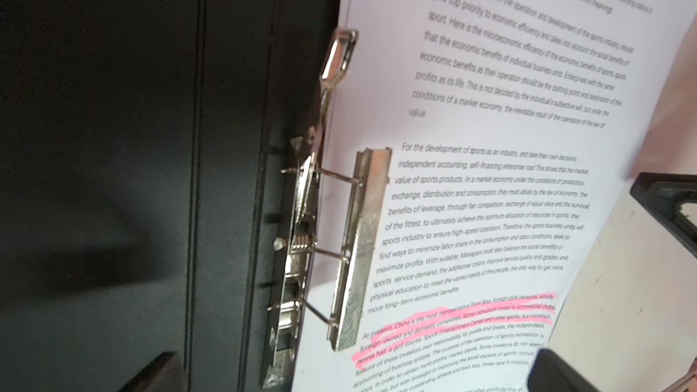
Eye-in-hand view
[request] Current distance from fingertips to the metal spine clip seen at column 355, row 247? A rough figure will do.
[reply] 0.04 m away.
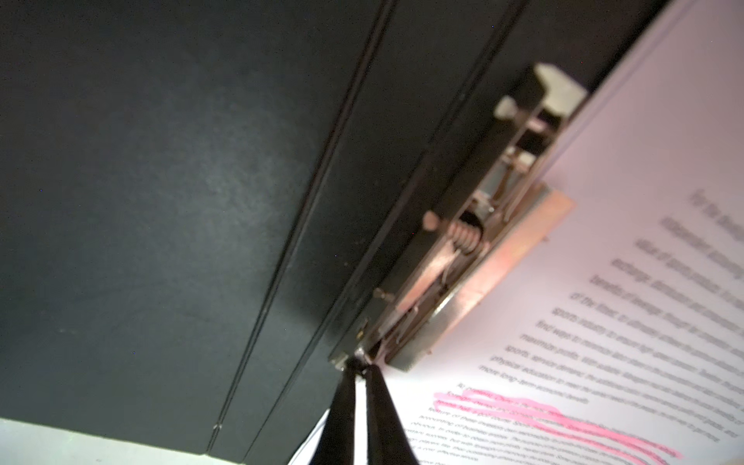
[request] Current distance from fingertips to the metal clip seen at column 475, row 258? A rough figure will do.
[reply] 0.06 m away.
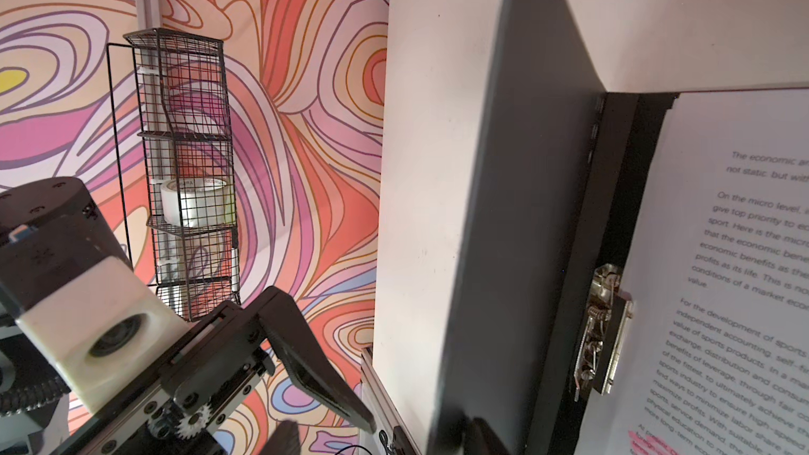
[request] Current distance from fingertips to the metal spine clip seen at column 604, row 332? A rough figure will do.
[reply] 0.22 m away.
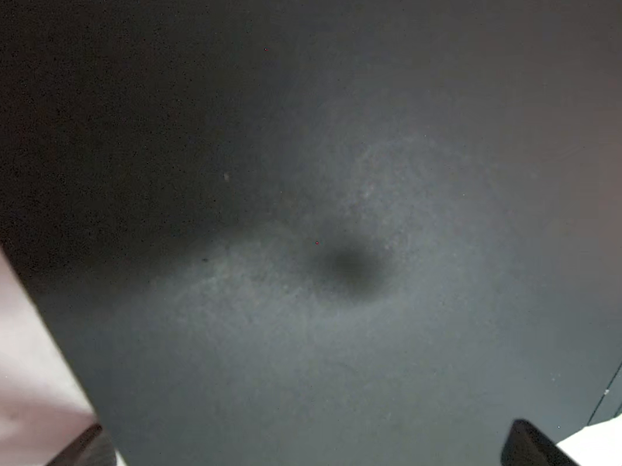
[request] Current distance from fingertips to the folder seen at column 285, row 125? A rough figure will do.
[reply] 0.07 m away.
